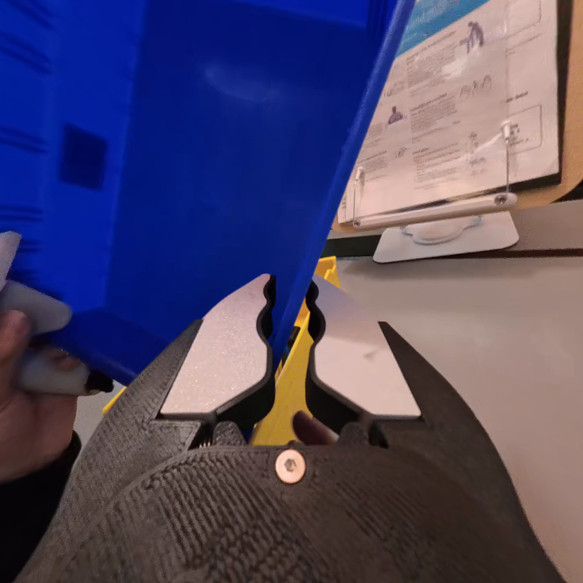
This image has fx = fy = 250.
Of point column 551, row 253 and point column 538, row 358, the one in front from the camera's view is point column 538, row 358.
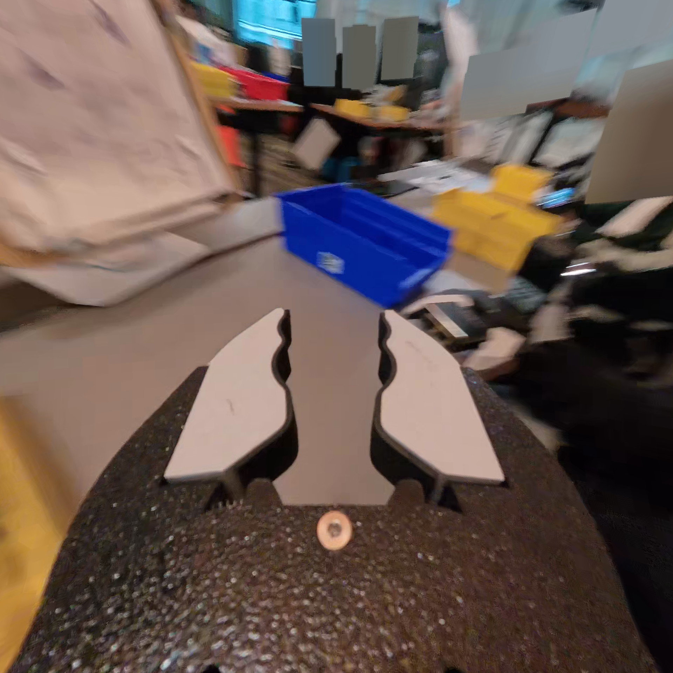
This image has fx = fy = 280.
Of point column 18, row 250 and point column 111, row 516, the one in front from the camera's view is point column 111, row 516.
